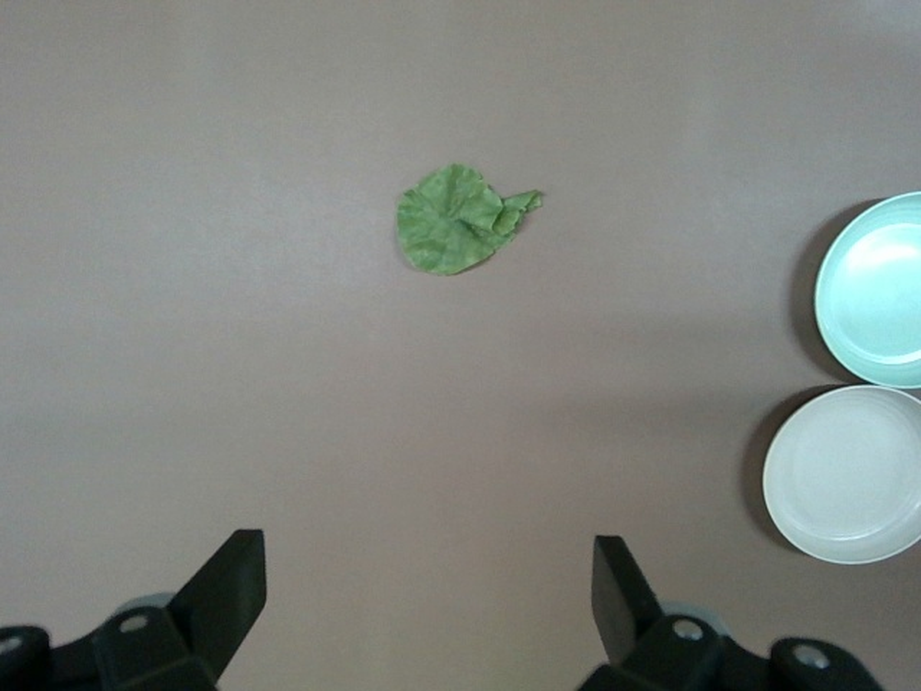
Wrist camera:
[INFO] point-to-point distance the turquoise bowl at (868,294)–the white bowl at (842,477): 19.8 cm.
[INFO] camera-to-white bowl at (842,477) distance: 60.2 cm.
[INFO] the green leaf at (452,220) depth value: 58.0 cm.
